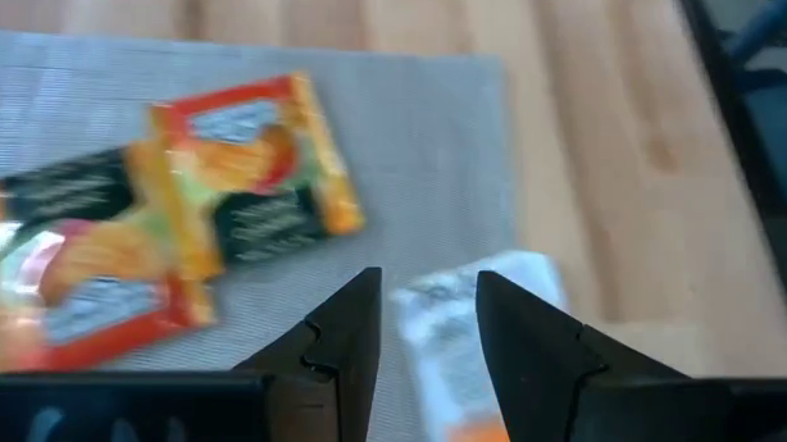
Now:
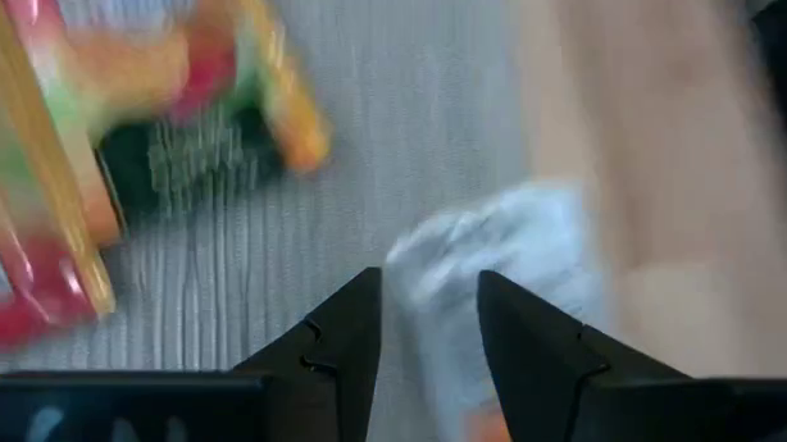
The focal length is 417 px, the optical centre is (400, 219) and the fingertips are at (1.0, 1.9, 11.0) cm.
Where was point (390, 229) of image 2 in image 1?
[402, 279]
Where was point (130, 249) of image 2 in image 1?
[226, 283]
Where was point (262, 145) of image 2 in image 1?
[316, 215]
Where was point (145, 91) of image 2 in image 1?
[241, 179]
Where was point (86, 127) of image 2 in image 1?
[203, 202]
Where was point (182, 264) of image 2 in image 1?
[260, 295]
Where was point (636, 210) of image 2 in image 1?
[618, 274]
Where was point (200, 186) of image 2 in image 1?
[274, 242]
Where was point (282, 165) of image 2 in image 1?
[330, 229]
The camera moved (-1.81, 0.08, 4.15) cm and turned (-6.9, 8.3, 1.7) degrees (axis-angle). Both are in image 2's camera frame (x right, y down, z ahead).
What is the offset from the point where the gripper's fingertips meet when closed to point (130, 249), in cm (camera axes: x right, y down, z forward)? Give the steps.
Match in image 1: (226, 283)
Lens distortion: small, but the shift is too small to rely on once the turn is undone
Depth: about 9.8 cm
Right of the camera = (x - centre x) * depth / focal length = (130 - 400) * 9.8 / 417 = -6.3 cm
Down from the camera = (y - centre y) * depth / focal length = (249 - 219) * 9.8 / 417 = 0.7 cm
From the fingertips = (right, down, depth) - fingertips = (-6.3, 0.7, 9.8) - (1.0, 1.9, 11.0) = (-7.3, -1.2, -1.2) cm
If I closed now, would that point be between the fingertips? no
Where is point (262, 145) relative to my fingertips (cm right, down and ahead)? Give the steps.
Match in image 1: (316, 215)
Lens distortion: small
With the camera's turn undone = (316, 215) rotated by (6.9, -8.3, -1.7) degrees = (249, 167)
Shift in y = 167 - 145 = 22 px
Pixels from centre = 167 - 219 = -52 px
Depth = (focal length * move down - pixels from centre * move ahead) / shift = (417 * 0.08 - (-52) * 4.15) / 22 = (33.36 - (-215.8)) / 22 = 249.16 / 22 = 11.3 cm
Right of the camera = (x - centre x) * depth / focal length = (262 - 400) * 11.3 / 417 = -3.7 cm
Down from the camera = (y - centre y) * depth / focal length = (145 - 219) * 11.3 / 417 = -2.0 cm
From the fingertips = (right, down, depth) - fingertips = (-3.7, -2.0, 11.3) - (1.0, 1.9, 11.0) = (-4.7, -3.9, 0.3) cm
If I closed now, would that point be between the fingertips? no
